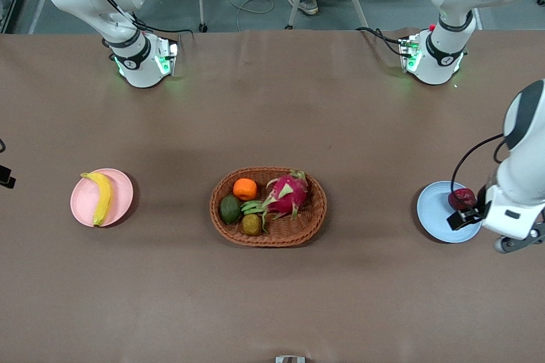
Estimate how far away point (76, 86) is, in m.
1.307
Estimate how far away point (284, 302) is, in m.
1.023
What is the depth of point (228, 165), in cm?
118.2
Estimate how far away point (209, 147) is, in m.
1.207
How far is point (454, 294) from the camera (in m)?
1.022
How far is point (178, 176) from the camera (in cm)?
116.8
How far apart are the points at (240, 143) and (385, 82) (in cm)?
57.0
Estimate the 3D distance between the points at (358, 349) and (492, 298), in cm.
41.3
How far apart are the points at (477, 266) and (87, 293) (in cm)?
115.2
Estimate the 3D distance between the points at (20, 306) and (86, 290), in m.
0.189
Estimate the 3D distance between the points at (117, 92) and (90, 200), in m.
0.418
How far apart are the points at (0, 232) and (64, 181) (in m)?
0.235
